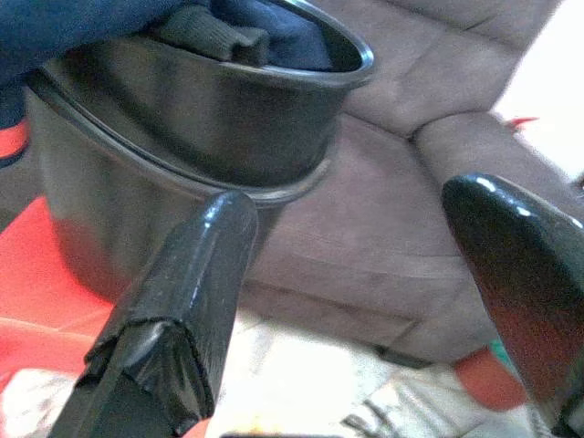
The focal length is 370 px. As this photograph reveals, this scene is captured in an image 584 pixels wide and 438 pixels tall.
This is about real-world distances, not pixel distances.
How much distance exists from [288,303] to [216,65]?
2.212ft

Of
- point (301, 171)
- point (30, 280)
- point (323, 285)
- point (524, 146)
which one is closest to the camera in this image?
point (301, 171)

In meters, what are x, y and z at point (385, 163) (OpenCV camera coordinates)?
(0.220, -0.120, 0.881)

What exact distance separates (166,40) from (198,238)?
0.571ft

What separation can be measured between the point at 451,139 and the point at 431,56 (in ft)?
0.847

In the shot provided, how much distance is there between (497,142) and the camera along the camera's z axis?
0.871 m

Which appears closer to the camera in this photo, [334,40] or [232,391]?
[334,40]

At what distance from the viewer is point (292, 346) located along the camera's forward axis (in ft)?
3.029

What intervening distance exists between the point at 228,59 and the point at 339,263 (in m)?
0.549

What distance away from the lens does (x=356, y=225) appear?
698 mm

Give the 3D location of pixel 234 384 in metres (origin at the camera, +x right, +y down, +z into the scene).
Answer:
(-0.128, 0.373, 0.814)

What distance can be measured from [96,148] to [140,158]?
31mm

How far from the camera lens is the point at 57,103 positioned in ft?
0.696

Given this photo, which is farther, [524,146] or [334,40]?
[524,146]

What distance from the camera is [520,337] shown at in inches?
2.95

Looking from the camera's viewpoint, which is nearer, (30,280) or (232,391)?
(30,280)

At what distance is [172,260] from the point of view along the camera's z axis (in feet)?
0.215

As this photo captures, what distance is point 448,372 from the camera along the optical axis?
1.052m

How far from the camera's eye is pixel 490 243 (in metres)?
0.084

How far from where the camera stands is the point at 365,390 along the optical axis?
909 millimetres

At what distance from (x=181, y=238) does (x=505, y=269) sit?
6.7cm

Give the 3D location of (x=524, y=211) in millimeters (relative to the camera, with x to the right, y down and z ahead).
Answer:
(47, -1, 75)

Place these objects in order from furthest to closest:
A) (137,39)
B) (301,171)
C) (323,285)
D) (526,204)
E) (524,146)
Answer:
(524,146) → (323,285) → (301,171) → (137,39) → (526,204)
